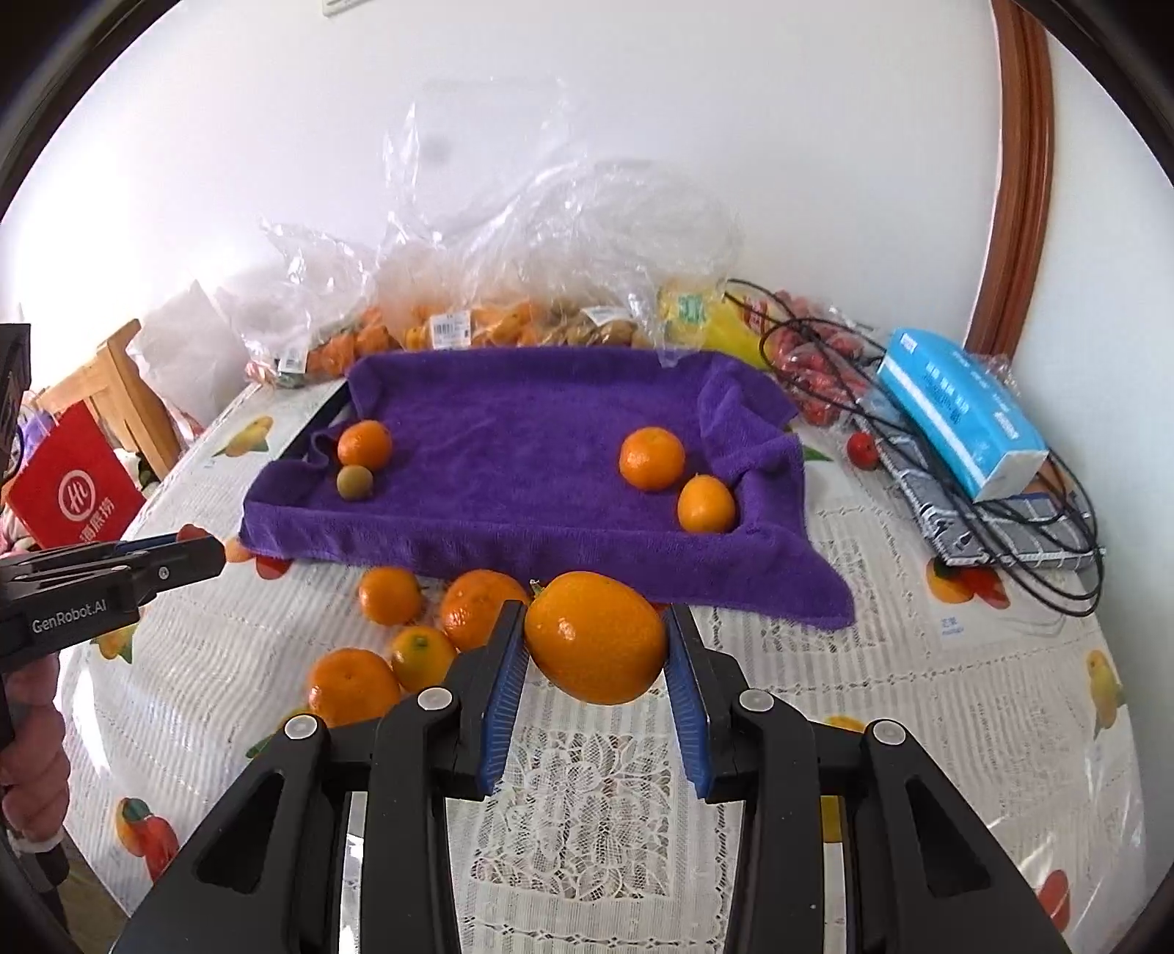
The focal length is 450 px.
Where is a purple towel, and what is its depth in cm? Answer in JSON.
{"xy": [503, 475], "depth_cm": 29.8}
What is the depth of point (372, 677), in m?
0.17
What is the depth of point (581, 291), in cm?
40.1
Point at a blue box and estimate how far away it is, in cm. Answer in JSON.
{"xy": [968, 415], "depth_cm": 24.5}
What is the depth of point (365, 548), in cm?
23.2
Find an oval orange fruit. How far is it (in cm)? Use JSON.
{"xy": [650, 452], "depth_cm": 26.8}
